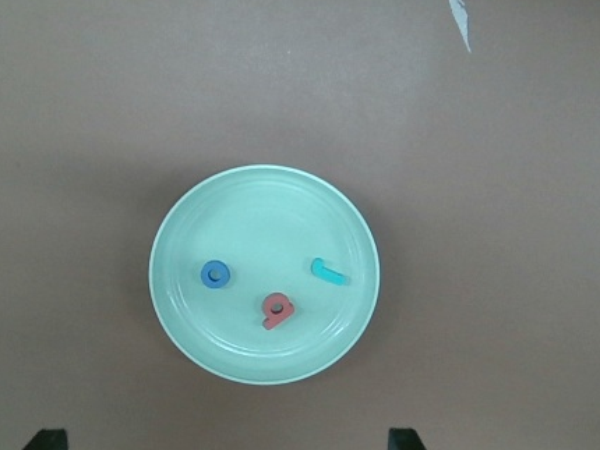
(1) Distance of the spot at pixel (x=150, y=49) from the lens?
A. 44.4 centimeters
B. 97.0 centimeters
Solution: A.
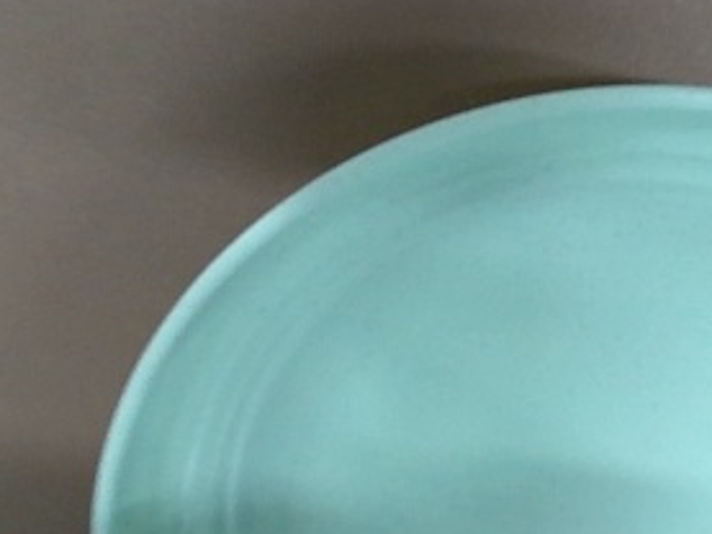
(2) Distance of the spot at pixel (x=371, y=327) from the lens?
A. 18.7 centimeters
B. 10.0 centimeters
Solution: A.
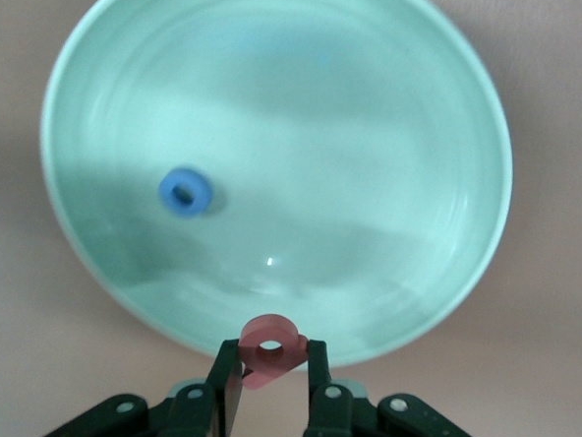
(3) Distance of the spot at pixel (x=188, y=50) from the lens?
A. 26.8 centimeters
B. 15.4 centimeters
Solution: B.
